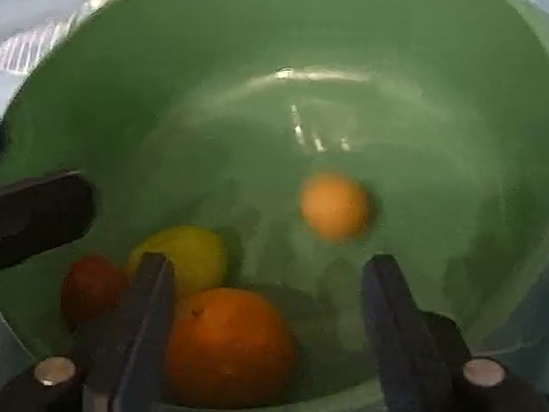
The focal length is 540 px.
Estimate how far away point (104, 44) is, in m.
0.235
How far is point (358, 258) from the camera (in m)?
0.207
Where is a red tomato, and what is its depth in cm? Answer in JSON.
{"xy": [95, 282], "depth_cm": 17.1}
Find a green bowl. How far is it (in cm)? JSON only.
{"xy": [252, 68], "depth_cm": 26.9}
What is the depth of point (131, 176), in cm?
24.7
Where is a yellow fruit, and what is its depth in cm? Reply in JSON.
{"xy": [193, 250], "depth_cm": 19.5}
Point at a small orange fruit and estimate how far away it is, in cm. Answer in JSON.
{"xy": [331, 198], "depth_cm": 21.0}
